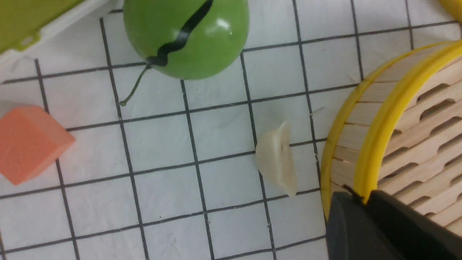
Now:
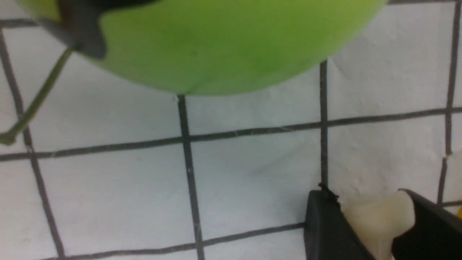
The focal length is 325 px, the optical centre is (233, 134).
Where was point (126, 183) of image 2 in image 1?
[162, 136]
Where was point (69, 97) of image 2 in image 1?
[138, 99]
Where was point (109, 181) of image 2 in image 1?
[155, 135]
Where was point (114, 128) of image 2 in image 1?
[157, 111]
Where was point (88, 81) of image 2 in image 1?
[146, 92]
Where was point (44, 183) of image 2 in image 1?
[128, 137]
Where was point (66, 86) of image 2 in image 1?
[137, 95]
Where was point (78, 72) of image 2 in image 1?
[142, 89]
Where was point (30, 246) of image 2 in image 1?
[121, 167]
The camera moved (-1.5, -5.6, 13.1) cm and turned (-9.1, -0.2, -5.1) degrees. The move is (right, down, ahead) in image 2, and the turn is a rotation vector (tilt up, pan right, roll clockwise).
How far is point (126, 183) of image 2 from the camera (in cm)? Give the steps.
Same point in image 1: (162, 136)
Lens distortion: small
Corrected for the turn = (162, 136) rotated by (9.1, 0.2, 5.1) degrees = (165, 78)
Parallax in y = 78 - 183 = -105 px
Pixels from centre = 78 - 134 = -56 px
Depth = (focal length · move down - pixels from centre · move ahead) / parallax = (325 · (-5.6) - (-56) · 13.1) / (-105) = (-1820 - (-733.6)) / (-105) = -1086.4 / (-105) = 10.3 cm
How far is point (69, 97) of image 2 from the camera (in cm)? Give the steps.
Same point in image 1: (138, 99)
Lens distortion: small
Corrected for the turn = (138, 99) rotated by (9.1, 0.2, 5.1) degrees = (142, 37)
Parallax in x = 142 - 69 = 73 px
Pixels from centre = 142 - 233 = -91 px
Depth = (focal length · move right - pixels from centre · move ahead) / parallax = (325 · (-1.5) - (-91) · 13.1) / 73 = (-487.5 - (-1192.1)) / 73 = 704.6 / 73 = 9.7 cm
